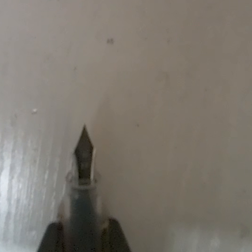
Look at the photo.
Work out how far the pink pen at (81, 205) is from the camera's viewpoint. (Unit: millimeters) 97
I wonder if the spot at (100, 189) is further away from the camera than the spot at (48, 16). yes
What's the 3D distance the pink pen at (81, 205) to the spot at (190, 103)? (Unit: millimeters) 42
What is the direct line distance between the spot at (44, 105) and the spot at (100, 189)? (Unit: millimeters) 29
How far apart, point to point, are the spot at (127, 101) and the spot at (48, 16)? (Unit: millimeters) 31
Checking: how far is the spot at (144, 106) from my camera right now? (Unit: millimeters) 90
What's the distance to the spot at (38, 185) from the camera position? (Unit: millimeters) 98
